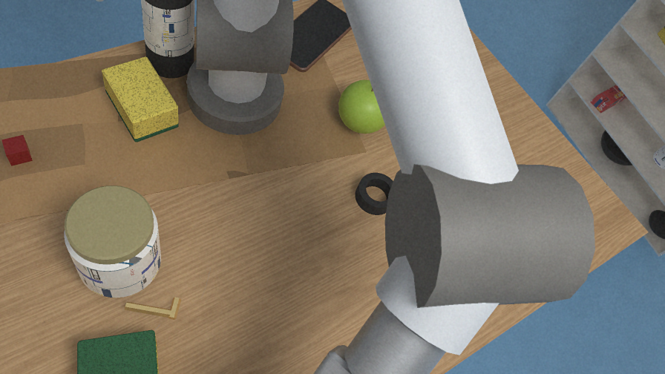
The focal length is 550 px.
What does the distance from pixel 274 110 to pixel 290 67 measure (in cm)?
10.9

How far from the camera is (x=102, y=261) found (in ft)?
1.58

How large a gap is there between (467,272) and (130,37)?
1.67 meters

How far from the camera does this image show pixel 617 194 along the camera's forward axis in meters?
1.84

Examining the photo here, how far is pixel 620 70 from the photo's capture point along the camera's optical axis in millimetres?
1753

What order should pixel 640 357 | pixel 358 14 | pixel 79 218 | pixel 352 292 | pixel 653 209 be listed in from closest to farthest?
pixel 358 14, pixel 79 218, pixel 352 292, pixel 640 357, pixel 653 209

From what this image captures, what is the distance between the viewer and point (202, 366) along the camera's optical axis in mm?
544

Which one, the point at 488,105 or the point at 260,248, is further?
the point at 260,248

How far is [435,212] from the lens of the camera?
311mm

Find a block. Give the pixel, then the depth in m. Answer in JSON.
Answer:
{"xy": [16, 150], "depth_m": 0.592}

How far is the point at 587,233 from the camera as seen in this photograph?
1.074 feet

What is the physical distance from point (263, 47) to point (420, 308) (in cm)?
35.9

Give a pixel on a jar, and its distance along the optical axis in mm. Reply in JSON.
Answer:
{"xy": [113, 240], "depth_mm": 487}

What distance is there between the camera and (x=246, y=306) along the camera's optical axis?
58.4 centimetres

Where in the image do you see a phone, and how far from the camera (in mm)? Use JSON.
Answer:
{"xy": [317, 33], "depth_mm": 800}

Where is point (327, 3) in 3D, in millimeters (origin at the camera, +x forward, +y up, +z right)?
(837, 279, -7)

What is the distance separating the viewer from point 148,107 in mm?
633

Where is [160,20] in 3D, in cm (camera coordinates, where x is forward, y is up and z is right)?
(62.8, 19.0, -19.6)

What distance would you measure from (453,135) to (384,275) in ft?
0.35

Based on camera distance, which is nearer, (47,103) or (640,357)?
(47,103)
